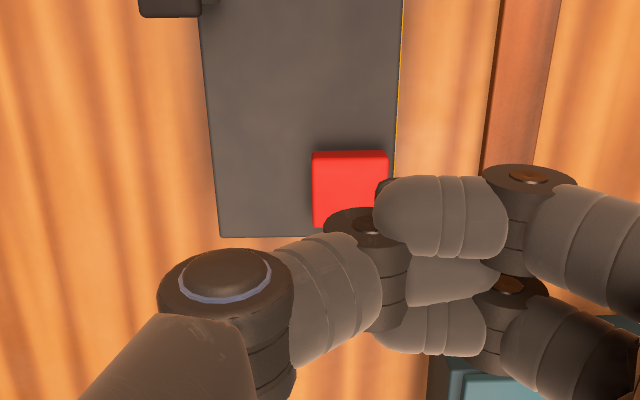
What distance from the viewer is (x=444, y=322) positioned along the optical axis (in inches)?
4.71

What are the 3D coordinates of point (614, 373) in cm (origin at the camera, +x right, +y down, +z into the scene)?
(6.1, 3.6, 9.9)

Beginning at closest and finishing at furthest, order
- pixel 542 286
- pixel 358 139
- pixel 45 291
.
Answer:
pixel 542 286 → pixel 358 139 → pixel 45 291

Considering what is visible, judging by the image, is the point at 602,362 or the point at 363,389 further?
the point at 363,389

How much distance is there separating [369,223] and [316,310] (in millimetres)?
31

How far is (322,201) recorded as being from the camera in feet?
0.736

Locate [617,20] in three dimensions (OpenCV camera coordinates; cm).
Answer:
(16.1, -9.7, 25.6)

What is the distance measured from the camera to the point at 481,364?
0.124 metres

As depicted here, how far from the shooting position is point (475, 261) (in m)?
0.117

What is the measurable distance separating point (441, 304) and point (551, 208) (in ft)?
0.121

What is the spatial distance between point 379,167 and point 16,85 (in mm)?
207

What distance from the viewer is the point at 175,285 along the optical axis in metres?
0.092

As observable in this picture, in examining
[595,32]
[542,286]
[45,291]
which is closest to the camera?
[542,286]

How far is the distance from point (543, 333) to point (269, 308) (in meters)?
0.066

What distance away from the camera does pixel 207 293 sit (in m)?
0.087

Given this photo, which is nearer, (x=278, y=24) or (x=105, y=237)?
(x=278, y=24)

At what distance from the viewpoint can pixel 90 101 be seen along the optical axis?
0.877ft

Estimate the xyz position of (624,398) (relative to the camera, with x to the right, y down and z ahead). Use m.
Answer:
(0.060, 0.039, 0.094)

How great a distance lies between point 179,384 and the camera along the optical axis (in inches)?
2.69

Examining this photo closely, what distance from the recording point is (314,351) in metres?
0.100

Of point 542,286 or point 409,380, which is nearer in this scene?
point 542,286

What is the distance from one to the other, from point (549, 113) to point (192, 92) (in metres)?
0.206

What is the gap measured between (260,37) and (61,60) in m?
0.126
